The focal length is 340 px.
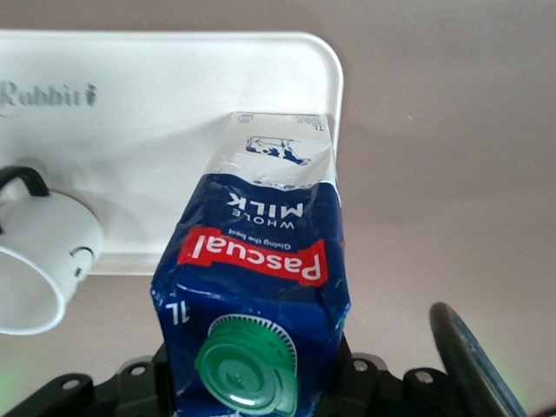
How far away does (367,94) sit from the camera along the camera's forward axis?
266 mm

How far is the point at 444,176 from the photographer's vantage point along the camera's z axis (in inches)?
11.96

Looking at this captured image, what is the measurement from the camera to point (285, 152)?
0.196 meters

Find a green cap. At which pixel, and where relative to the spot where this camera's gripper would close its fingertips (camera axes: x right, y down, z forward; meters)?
(247,368), offset (0.001, -0.014, -0.068)

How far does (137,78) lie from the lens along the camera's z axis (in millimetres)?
256

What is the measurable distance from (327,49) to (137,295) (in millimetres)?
318

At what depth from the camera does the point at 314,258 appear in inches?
4.42

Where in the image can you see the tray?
(174, 114)

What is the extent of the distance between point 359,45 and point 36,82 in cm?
24.9

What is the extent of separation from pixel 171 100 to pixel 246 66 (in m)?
0.065

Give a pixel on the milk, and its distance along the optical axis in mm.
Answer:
(261, 252), 113 mm

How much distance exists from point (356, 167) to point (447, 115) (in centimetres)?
8.4

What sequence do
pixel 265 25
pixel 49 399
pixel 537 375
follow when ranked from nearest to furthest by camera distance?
pixel 49 399, pixel 265 25, pixel 537 375

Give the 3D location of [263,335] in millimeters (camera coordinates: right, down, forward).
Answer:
(-5, 36, 96)

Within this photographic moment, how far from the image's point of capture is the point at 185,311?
0.100m

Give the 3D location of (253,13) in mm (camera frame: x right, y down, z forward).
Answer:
(-19, -139, 237)

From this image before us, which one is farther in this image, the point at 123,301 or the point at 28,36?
the point at 123,301

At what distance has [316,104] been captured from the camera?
0.870ft

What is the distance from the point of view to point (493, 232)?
33.6 cm

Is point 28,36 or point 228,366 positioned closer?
point 228,366
